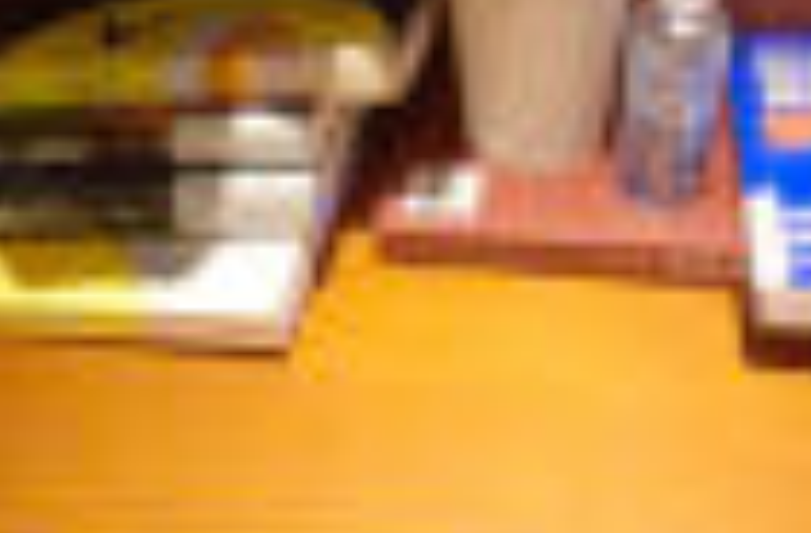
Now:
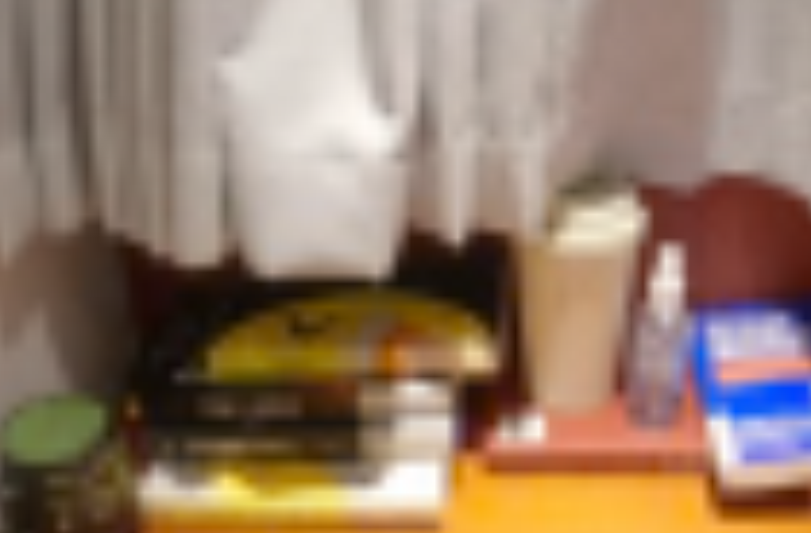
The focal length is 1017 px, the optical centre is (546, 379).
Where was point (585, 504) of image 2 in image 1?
[530, 324]
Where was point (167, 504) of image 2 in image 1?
out of view
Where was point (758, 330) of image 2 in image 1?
out of view
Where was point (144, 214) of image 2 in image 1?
out of view
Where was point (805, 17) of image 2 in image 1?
out of view
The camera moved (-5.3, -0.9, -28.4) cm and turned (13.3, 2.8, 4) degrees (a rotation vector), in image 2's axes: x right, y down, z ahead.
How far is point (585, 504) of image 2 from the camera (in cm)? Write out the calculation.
In image 1: (530, 324)
Lens distortion: small
Corrected for the turn = (530, 324) rotated by (-13.3, -2.8, -4) degrees = (484, 565)
Disparity in x = 484 - 585 = -101 px
Pixels from centre = 484 - 546 = -62 px
Depth = (focal length * move right - pixels from centre * move ahead) / disparity = (1017 * (-5.3) - (-62) * (-28.4)) / (-101) = (-5390.1 - 1760.8) / (-101) = -7150.9 / (-101) = 70.8 cm
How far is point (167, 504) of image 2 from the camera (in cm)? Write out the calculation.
In image 1: out of view, so can't triangulate
Estimated depth: about 66.8 cm
